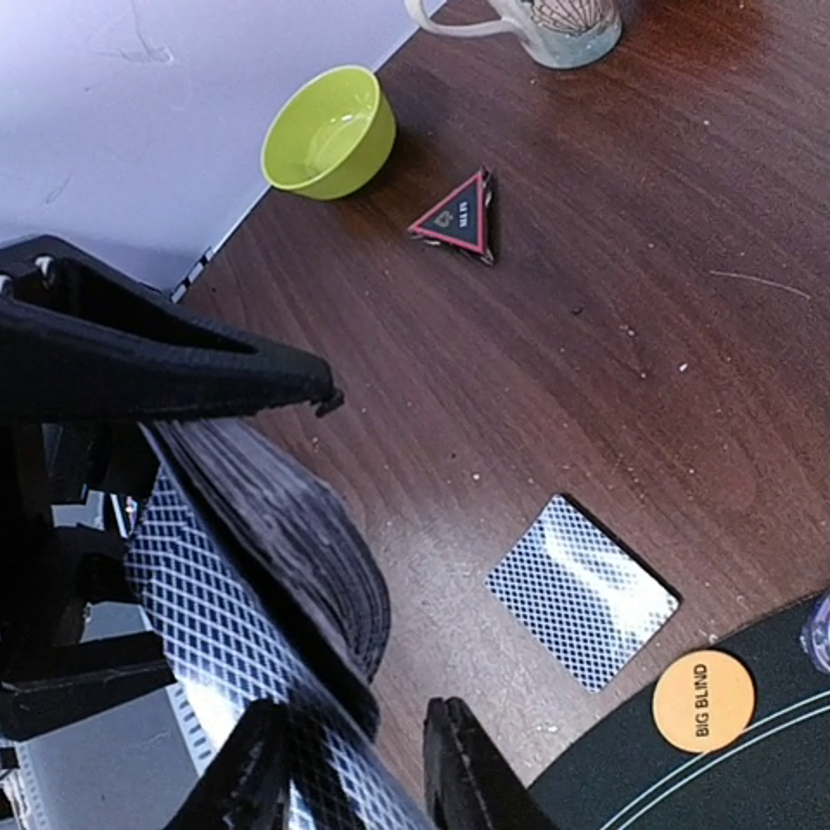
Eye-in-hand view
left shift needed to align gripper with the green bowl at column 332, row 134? Yes
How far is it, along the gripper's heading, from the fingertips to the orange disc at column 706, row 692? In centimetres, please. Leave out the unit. 7.9
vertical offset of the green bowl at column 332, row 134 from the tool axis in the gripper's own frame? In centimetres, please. 11.8 up
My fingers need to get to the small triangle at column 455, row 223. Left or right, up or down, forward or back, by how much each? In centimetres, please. 6.7 right, 5.5 up, 31.0 forward
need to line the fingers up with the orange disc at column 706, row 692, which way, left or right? right
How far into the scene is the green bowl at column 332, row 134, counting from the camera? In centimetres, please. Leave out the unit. 43.8
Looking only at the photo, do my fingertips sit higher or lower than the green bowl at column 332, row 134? Lower
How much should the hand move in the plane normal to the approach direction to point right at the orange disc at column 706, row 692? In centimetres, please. 16.0 right, 11.2 down
